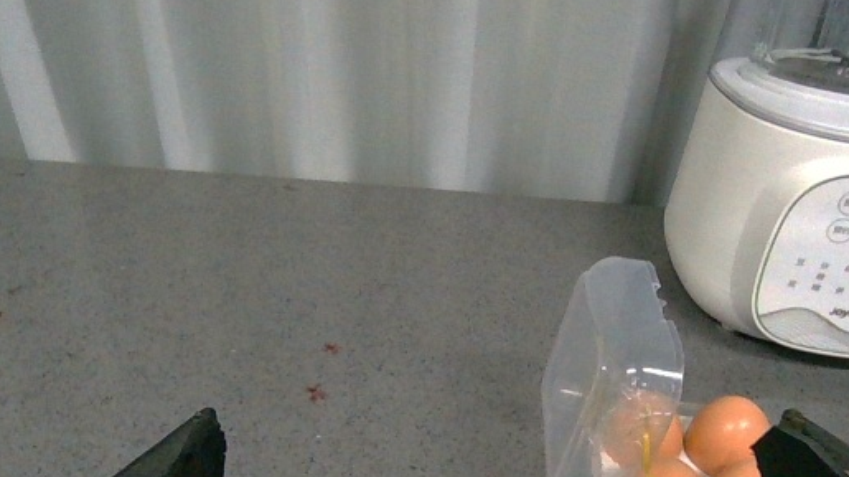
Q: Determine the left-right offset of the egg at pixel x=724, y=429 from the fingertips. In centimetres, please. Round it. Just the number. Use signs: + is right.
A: 14
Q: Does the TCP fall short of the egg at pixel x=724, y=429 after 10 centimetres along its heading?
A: Yes.
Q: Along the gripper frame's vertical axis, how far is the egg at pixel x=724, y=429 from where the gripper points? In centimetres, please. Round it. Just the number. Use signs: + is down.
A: 16
